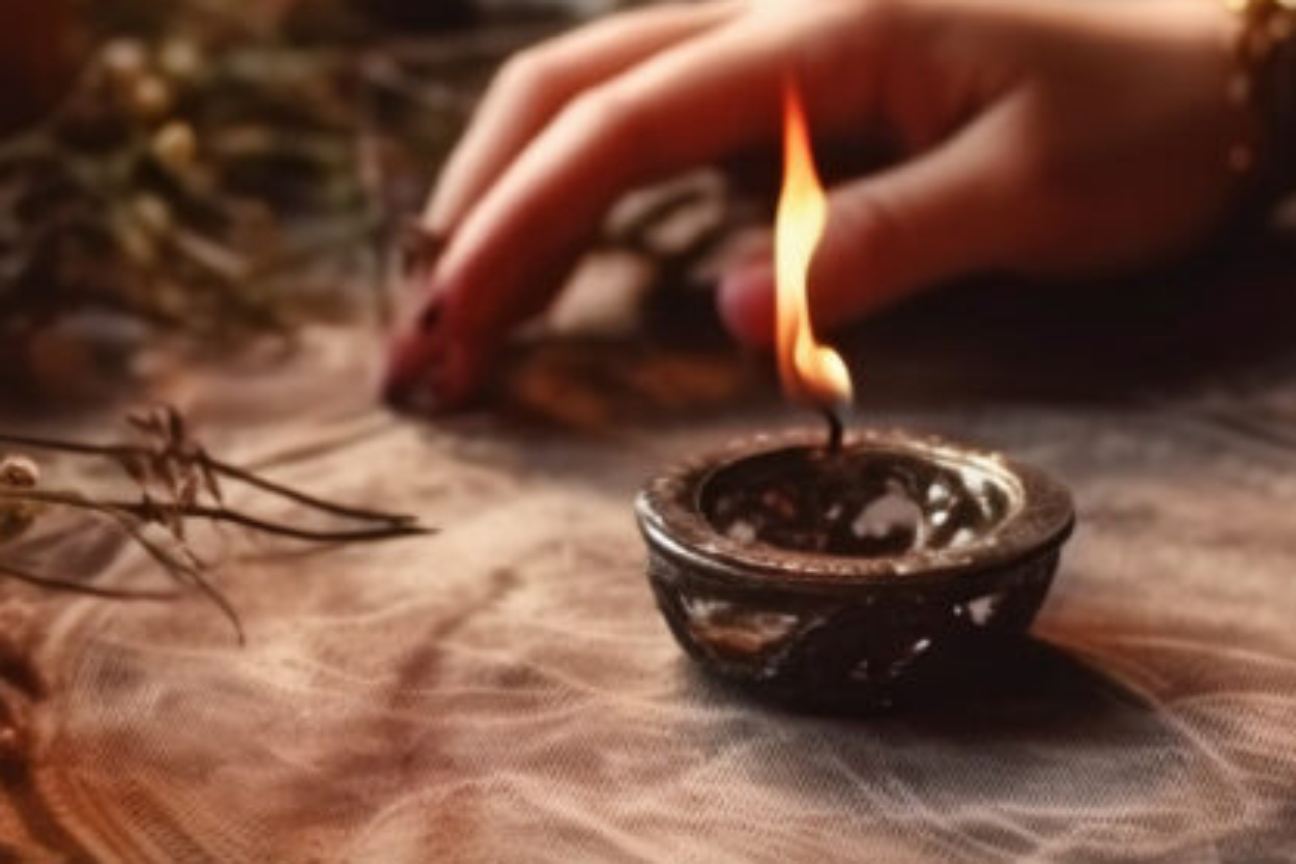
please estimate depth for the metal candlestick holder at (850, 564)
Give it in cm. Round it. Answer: 94
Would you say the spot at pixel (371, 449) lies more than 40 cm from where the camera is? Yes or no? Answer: Yes.
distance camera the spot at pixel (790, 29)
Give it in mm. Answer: 1099
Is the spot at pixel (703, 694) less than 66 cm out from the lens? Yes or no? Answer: No.
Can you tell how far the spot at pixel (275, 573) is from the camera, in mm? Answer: 1006
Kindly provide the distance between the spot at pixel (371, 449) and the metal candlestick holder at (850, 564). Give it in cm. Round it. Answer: 15
